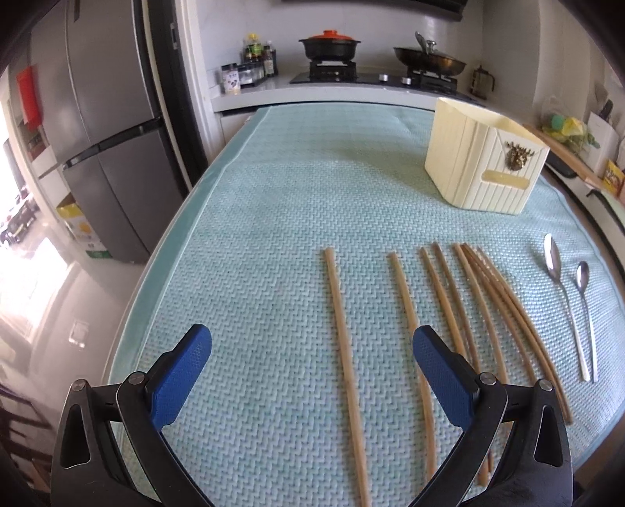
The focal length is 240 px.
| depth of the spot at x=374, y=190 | 31 cm. |
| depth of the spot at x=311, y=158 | 37 cm. |
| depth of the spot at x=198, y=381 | 15 cm. |
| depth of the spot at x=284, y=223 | 27 cm. |
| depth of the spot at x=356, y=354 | 17 cm. |
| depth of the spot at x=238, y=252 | 24 cm. |
